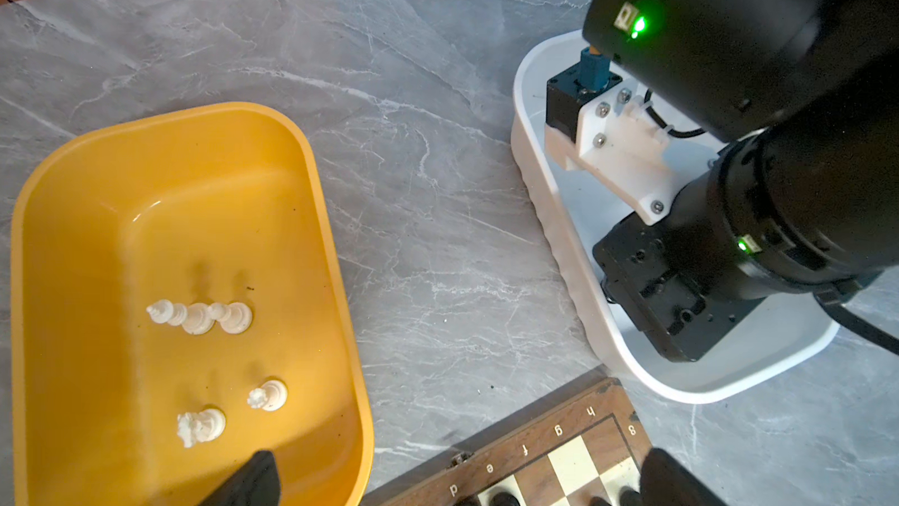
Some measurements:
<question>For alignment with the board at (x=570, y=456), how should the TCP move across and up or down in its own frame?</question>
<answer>It's 0.073 metres to the right and 0.132 metres down in the gripper's frame.</answer>
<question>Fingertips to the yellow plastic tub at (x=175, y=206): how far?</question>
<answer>About 0.292 metres from the yellow plastic tub.</answer>
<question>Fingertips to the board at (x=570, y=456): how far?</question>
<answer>About 0.184 metres from the board.</answer>
